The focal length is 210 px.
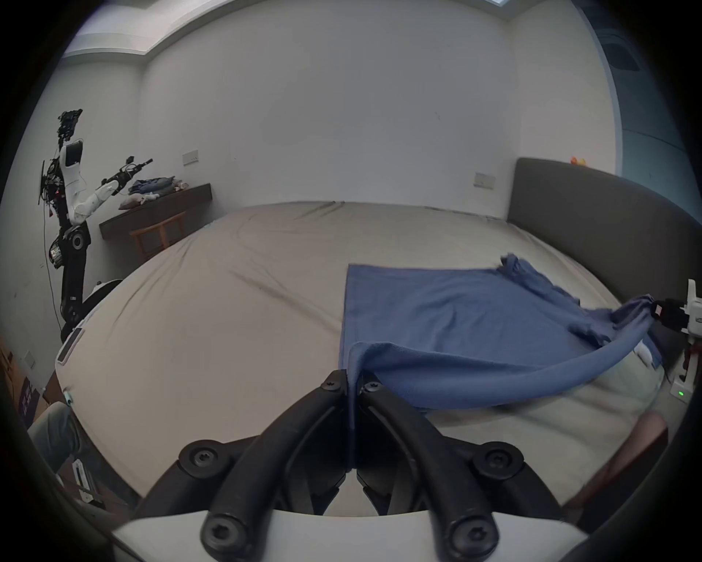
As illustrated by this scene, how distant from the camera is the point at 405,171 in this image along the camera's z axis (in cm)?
117.5

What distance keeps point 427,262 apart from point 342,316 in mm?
323

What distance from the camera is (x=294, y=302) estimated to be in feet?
1.340

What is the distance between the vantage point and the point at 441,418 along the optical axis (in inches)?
7.90

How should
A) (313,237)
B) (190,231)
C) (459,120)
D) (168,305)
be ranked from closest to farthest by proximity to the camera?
1. (168,305)
2. (313,237)
3. (459,120)
4. (190,231)

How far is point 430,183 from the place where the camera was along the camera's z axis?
1.200m

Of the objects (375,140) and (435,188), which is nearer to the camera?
(375,140)

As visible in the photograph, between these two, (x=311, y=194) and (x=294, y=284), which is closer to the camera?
(x=294, y=284)

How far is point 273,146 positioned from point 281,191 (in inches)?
12.40

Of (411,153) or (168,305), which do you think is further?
(411,153)

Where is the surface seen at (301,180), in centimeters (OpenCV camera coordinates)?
(-32.4, -66.5, 123.3)

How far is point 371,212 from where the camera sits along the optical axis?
1066mm

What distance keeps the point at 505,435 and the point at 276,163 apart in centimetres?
155.5

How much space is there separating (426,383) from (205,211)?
182.3 cm

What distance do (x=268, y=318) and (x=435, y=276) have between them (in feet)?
1.310

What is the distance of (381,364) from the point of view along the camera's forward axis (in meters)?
0.141

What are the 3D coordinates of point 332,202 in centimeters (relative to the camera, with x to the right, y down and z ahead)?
(-12.5, -51.5, 127.8)

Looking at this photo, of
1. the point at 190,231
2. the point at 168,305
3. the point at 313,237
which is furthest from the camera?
the point at 190,231

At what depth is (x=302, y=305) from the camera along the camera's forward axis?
1.317 ft

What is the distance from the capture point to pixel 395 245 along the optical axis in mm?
669

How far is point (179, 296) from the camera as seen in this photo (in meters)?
0.415

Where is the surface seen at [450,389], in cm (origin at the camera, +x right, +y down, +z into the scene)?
(7.9, 8.6, 14.0)

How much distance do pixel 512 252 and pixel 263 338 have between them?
89.8 centimetres
